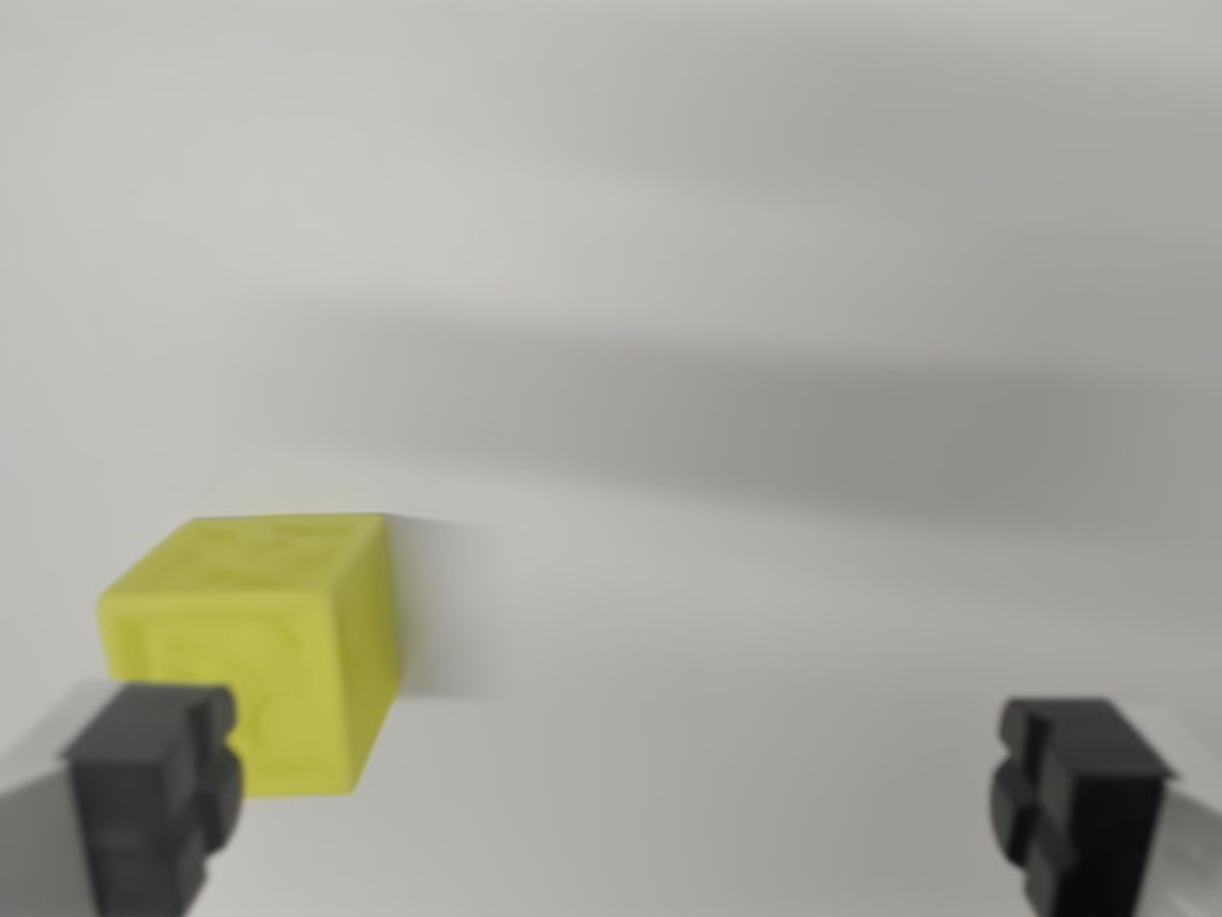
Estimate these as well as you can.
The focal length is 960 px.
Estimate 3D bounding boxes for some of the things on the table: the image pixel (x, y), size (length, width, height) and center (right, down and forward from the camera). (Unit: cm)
1. yellow cube: [293, 614]; [5.4, 5.3, 5.2]; [-8.5, 4.6, 24.8] cm

